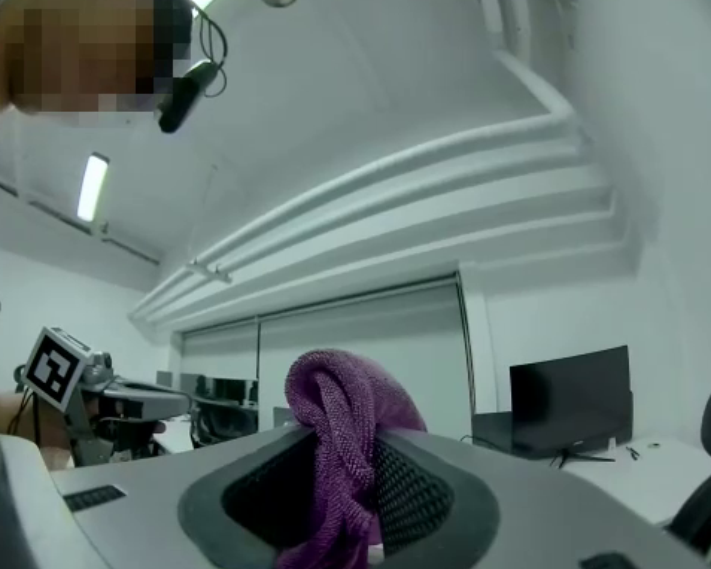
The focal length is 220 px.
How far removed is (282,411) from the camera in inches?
51.23

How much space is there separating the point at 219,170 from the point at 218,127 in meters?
0.51

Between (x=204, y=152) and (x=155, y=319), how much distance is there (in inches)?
100.65

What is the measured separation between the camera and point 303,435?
82 mm

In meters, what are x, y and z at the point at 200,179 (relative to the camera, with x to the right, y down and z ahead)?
(-1.730, -1.241, 2.155)

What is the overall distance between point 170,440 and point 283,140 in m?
2.64

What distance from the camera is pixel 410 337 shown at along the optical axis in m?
1.39

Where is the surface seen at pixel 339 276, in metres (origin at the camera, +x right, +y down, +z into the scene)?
(-0.112, -0.058, 1.550)

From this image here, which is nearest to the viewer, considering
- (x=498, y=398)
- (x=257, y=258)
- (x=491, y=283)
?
(x=498, y=398)

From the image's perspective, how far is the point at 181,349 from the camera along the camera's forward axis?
2621mm

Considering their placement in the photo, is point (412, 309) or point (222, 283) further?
point (222, 283)

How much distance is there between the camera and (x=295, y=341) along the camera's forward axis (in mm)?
1797

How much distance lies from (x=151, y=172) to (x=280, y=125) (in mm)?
1632

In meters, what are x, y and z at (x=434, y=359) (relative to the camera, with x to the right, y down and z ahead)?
(0.483, 0.448, 1.281)

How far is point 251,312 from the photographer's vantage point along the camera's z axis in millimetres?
1988

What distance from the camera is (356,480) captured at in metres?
0.07

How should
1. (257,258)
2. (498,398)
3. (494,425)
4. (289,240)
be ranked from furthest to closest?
(257,258) > (289,240) > (498,398) > (494,425)

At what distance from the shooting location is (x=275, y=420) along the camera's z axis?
130.0cm

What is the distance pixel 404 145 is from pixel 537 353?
1625 mm

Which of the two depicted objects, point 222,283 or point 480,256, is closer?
point 480,256

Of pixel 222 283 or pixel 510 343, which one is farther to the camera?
pixel 222 283

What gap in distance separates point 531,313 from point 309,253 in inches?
54.79

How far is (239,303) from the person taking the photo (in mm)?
1995
